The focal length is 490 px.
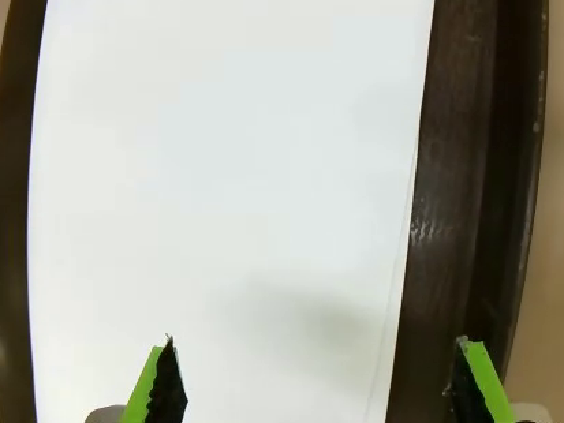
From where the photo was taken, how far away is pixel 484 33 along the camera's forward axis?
18.1cm

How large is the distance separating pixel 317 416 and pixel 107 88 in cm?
20.0

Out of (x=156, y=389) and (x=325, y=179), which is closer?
(x=156, y=389)

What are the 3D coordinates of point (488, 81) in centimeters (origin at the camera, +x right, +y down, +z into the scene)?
(8.2, -5.3, 18.2)

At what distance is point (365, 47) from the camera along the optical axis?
0.20m

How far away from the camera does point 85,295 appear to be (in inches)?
10.43

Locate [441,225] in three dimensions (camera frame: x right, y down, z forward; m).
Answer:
(0.064, 0.006, 0.192)

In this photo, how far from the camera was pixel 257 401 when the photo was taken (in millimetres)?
228

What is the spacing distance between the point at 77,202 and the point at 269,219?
0.387ft

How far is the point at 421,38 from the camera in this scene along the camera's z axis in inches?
7.52

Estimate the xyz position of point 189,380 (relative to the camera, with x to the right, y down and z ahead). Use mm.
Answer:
(-49, 87, 243)

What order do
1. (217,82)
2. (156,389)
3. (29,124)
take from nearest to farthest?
(156,389)
(217,82)
(29,124)

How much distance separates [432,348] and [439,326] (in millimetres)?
10

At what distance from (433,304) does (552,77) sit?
0.348 feet

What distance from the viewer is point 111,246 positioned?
255 millimetres

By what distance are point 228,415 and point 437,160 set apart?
15.9cm

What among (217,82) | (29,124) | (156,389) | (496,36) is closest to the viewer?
(156,389)

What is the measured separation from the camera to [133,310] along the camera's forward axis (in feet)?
0.83

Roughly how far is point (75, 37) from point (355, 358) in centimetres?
23.0

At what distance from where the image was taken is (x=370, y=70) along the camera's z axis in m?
0.20

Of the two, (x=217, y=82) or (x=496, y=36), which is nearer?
(x=496, y=36)

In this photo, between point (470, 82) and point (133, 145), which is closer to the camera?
point (470, 82)

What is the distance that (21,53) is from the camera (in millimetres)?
262
